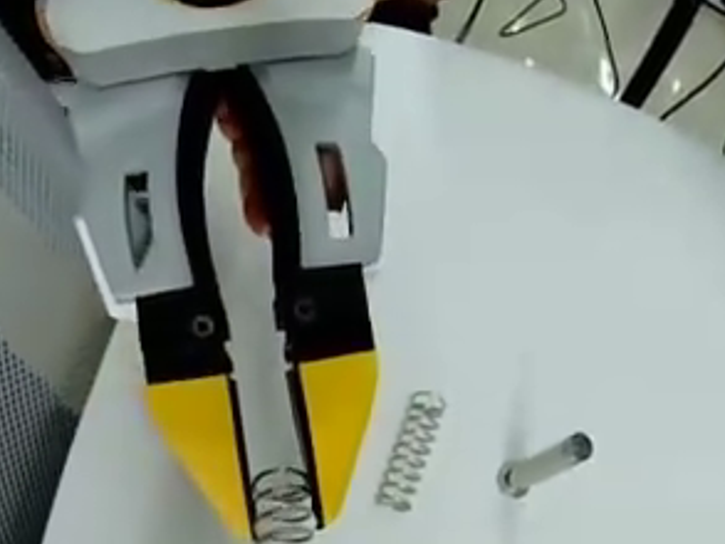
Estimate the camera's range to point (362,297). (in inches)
5.3
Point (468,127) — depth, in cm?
36.2
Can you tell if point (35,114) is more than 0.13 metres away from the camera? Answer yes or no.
yes
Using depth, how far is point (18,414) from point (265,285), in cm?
13.6
